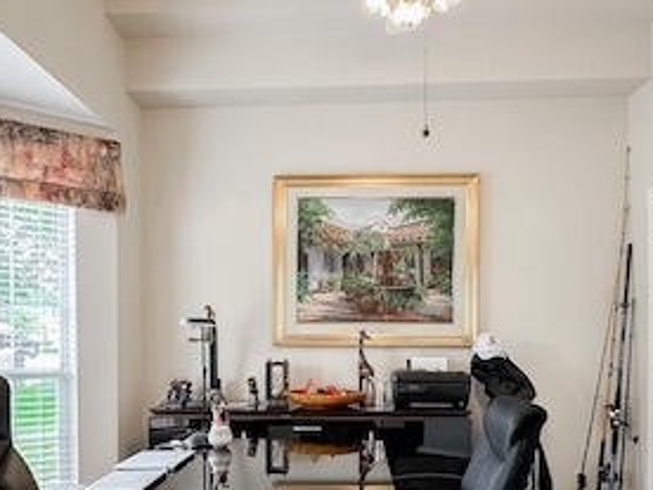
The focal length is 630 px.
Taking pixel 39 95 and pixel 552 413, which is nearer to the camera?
pixel 39 95

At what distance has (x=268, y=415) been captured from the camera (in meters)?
3.33

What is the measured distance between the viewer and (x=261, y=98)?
3.90m

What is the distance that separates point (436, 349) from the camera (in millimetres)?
3806

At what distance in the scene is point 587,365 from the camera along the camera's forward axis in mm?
3783

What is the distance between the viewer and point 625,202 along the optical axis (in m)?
3.91

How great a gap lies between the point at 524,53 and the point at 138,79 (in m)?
2.17

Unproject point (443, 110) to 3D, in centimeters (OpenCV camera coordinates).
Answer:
(69, -77, 401)

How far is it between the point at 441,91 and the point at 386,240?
0.90 meters

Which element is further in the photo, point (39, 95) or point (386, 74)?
point (386, 74)

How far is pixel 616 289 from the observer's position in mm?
3822

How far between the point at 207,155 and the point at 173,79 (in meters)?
0.48

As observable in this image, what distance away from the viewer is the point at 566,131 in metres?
3.99

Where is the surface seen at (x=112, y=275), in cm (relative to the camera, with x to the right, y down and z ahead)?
(-119, 19, 343)

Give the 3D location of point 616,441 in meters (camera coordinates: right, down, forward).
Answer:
(1.66, 1.15, 3.59)

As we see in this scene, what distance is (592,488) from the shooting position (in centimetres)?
363

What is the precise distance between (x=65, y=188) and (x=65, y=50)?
0.67m

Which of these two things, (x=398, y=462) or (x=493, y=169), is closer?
(x=398, y=462)

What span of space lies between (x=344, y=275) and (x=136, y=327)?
1.30 m

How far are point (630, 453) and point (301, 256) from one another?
88.1 inches

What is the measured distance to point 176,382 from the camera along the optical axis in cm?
364
